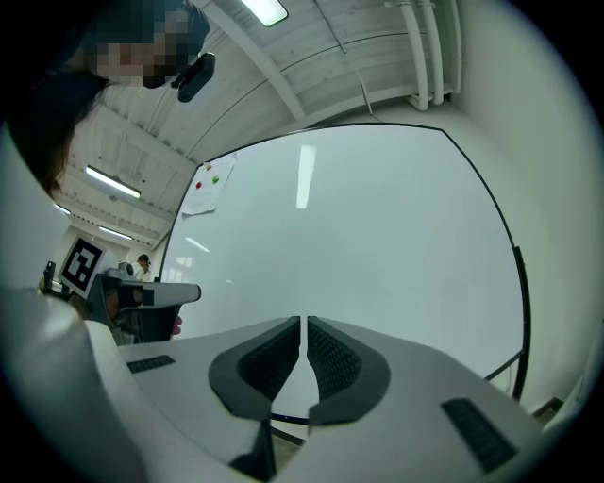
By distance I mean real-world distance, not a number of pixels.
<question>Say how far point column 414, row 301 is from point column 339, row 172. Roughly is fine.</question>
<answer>37cm</answer>
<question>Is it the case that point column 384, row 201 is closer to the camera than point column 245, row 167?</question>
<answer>yes</answer>
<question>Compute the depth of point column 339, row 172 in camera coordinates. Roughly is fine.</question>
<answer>37cm</answer>
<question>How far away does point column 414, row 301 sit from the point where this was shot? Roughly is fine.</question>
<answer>22cm</answer>
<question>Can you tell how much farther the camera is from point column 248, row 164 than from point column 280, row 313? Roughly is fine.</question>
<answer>21cm</answer>
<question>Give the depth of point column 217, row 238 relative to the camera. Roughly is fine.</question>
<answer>38cm</answer>
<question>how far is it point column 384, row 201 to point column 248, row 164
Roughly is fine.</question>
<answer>47cm</answer>
